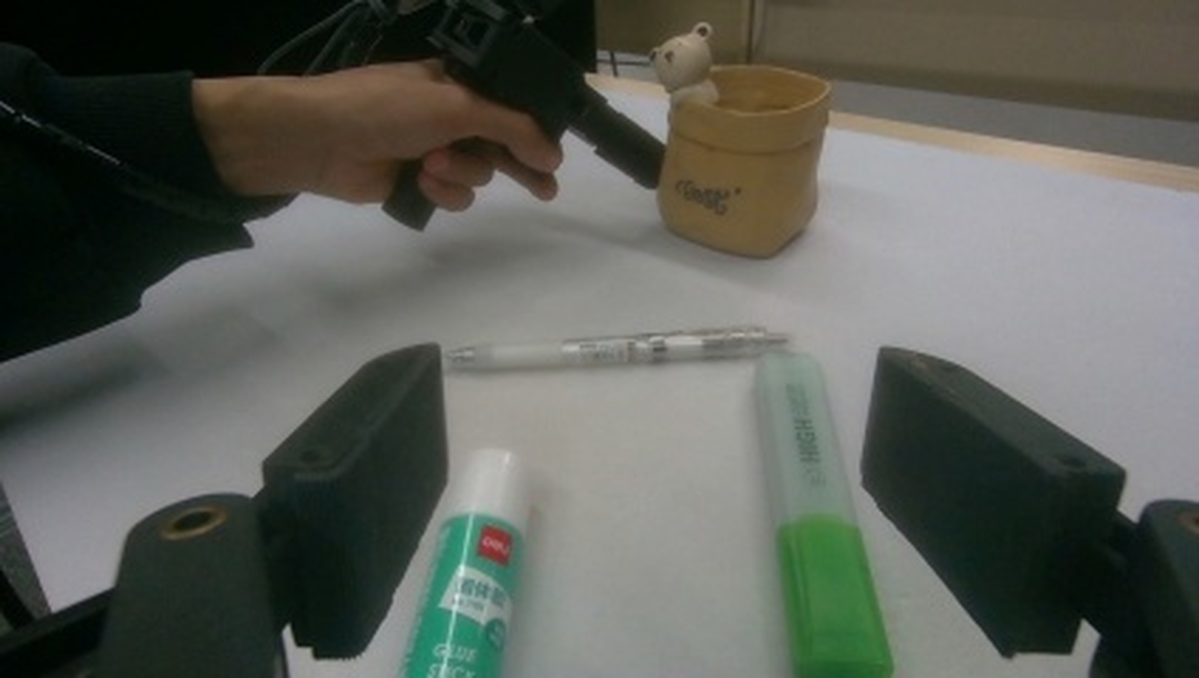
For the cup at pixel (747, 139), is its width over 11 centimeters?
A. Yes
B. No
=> B. No
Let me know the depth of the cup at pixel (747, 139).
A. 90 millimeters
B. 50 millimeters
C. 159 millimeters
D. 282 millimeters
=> D. 282 millimeters
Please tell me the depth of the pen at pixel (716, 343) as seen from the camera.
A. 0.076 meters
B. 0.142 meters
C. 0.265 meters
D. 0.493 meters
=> C. 0.265 meters
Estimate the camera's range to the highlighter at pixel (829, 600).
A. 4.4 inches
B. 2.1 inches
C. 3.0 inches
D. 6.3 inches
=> D. 6.3 inches
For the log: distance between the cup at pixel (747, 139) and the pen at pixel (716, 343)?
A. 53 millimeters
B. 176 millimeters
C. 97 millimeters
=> C. 97 millimeters
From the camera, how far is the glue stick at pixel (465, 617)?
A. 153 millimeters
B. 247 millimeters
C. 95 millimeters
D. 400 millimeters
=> A. 153 millimeters
